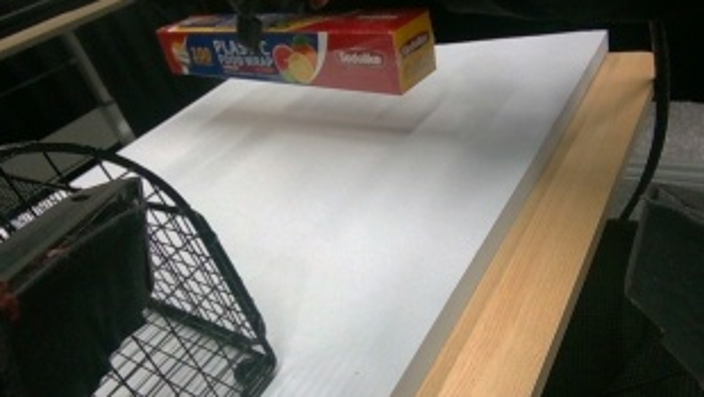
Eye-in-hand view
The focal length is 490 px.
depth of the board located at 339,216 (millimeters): 354
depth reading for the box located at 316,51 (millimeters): 401
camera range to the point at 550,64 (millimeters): 466
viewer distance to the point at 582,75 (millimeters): 431
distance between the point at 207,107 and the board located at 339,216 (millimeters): 379
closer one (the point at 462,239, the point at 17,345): point at 17,345
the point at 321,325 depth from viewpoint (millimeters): 272
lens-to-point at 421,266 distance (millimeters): 288
